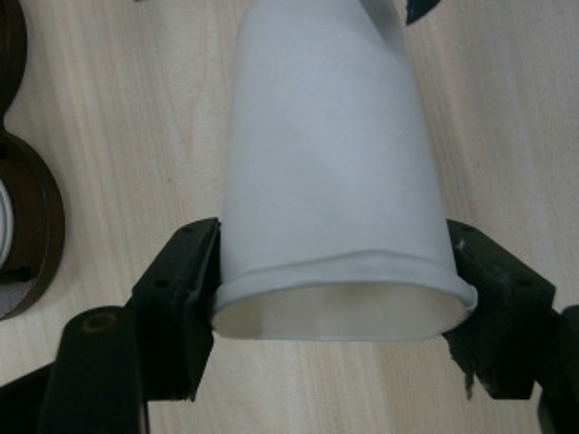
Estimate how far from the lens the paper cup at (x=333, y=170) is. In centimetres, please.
6.9 centimetres
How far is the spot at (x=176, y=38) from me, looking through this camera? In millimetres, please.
195 millimetres
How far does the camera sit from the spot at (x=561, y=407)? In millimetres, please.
60 millimetres
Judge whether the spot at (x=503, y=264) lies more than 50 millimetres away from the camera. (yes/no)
yes
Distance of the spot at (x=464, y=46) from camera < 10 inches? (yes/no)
yes
